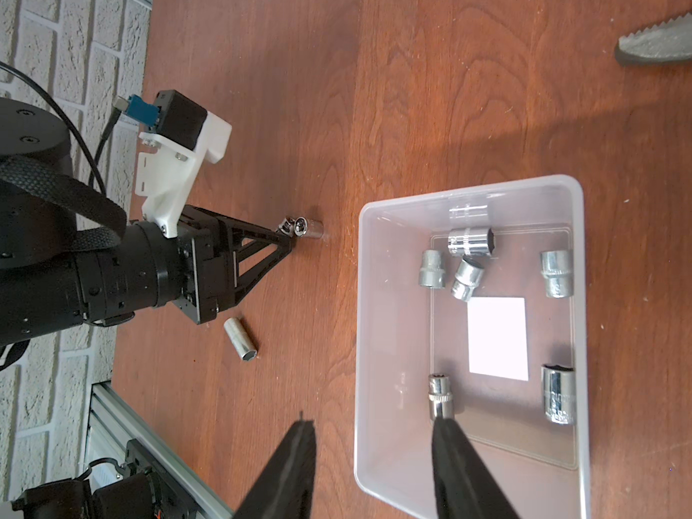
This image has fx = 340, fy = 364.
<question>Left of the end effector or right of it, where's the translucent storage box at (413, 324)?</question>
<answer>right</answer>
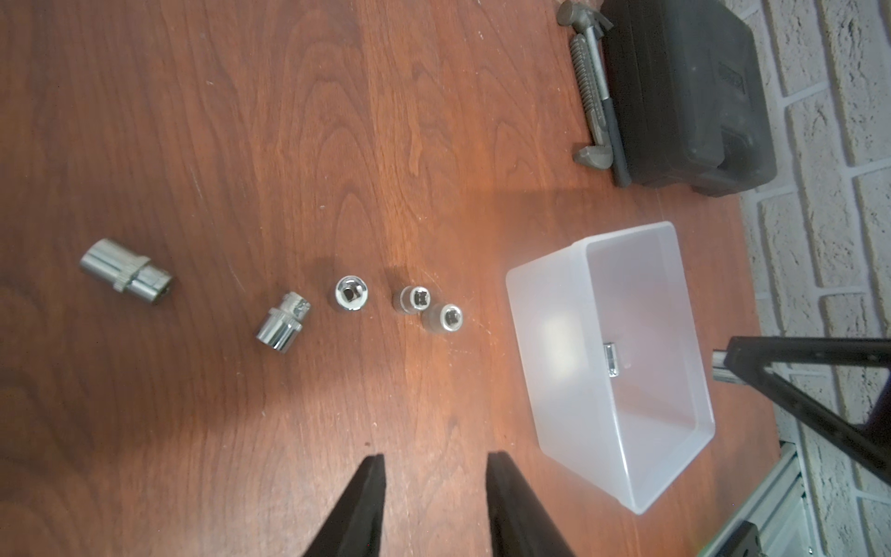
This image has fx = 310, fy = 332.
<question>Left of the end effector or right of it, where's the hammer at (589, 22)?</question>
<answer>right</answer>
